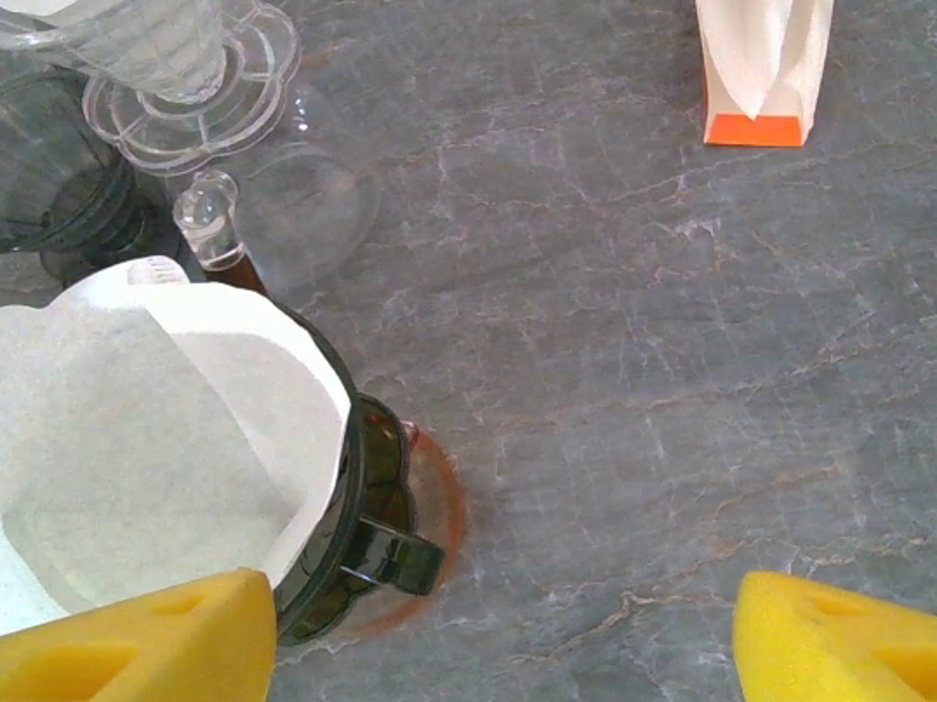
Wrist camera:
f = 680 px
[request] For a straight-on approach to the upright filter packet at pixel x=767, y=25, what lateral and vertical repositioning does the gripper need first?
[reply] 12.4 centimetres to the right and 7.1 centimetres up
[request] From the wrist camera view, how far is the white coffee filter at pixel x=132, y=461 from the fingertips?
[reply] 14.0 centimetres
[request] how far is the dark smoky cup at pixel x=7, y=179 away from the gripper tips
[reply] 40.3 centimetres
